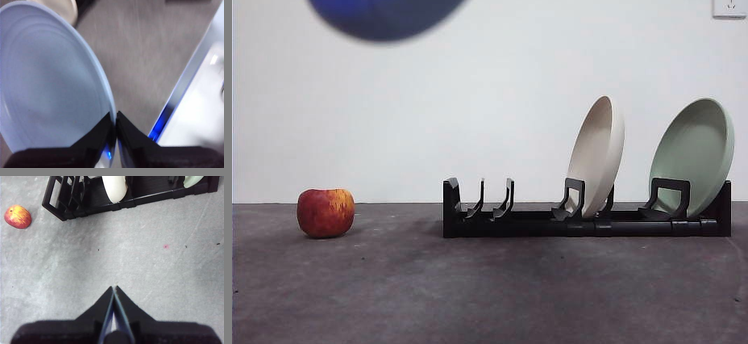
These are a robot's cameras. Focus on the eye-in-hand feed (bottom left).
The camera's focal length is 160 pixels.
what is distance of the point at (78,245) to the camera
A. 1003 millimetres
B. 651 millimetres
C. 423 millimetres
C
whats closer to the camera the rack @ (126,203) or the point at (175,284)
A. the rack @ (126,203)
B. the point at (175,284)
B
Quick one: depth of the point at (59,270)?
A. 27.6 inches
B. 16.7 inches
B
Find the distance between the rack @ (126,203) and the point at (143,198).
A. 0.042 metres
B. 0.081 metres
A
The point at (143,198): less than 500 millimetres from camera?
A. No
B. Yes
B
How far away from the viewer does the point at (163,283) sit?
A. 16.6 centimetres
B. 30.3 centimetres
B
